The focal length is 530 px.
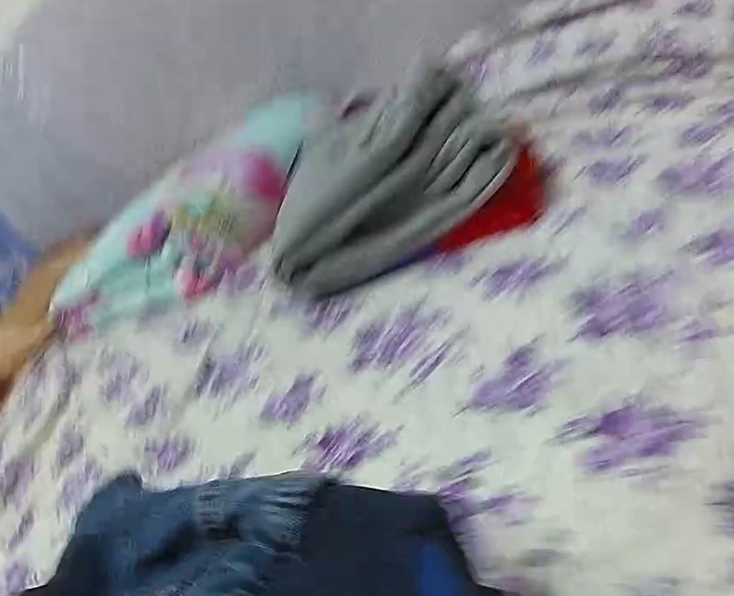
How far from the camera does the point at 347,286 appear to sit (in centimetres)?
44.9

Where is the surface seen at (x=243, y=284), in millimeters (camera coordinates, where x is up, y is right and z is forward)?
(16, -132, 553)

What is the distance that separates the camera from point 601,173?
0.407 meters

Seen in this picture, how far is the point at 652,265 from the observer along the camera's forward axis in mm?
285

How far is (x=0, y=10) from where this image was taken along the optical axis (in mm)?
816

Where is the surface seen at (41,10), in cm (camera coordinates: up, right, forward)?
(63.9, -60.7, 81.1)

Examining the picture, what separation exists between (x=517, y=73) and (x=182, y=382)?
557 millimetres

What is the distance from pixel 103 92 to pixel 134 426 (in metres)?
0.816

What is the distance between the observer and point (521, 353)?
276 millimetres

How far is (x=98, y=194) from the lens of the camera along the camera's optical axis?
1.074 metres

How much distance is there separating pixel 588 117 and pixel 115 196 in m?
0.973

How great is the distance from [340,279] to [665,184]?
28.1cm

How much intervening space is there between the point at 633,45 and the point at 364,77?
45.2 cm

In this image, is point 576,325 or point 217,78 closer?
point 576,325

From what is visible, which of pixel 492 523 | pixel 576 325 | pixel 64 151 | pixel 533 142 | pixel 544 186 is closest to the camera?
pixel 492 523

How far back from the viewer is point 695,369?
0.210 meters

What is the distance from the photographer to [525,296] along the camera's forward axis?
0.317 metres

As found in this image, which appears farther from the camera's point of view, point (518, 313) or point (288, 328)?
point (288, 328)

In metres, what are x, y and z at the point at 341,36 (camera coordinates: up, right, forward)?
(0.437, -0.022, 0.794)

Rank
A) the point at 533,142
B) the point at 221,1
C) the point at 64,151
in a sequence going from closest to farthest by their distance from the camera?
the point at 533,142 → the point at 221,1 → the point at 64,151

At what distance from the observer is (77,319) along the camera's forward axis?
756 mm

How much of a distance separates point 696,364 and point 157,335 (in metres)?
0.517

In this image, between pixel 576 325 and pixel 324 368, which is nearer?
pixel 576 325
